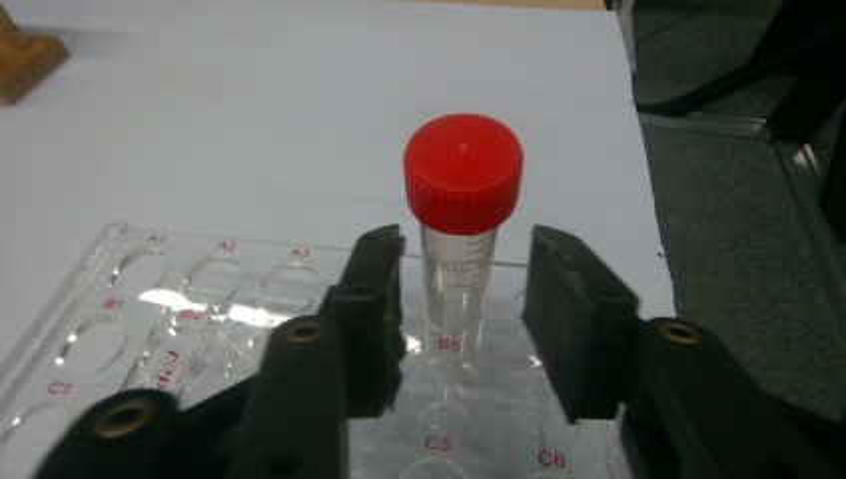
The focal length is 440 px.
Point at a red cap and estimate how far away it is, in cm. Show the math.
Location: (461, 150)
Edges: (463, 114), (463, 234)
Size in pixels = 234 - 114 = 120 px
Physical size ≈ 2.2 cm
Distance from the camera = focal length * physical size / size in pixels = 440 * 2.2 / 120 = 8.1 cm
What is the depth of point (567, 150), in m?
0.26
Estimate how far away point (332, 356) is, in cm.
6.5
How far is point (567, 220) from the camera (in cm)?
22.9
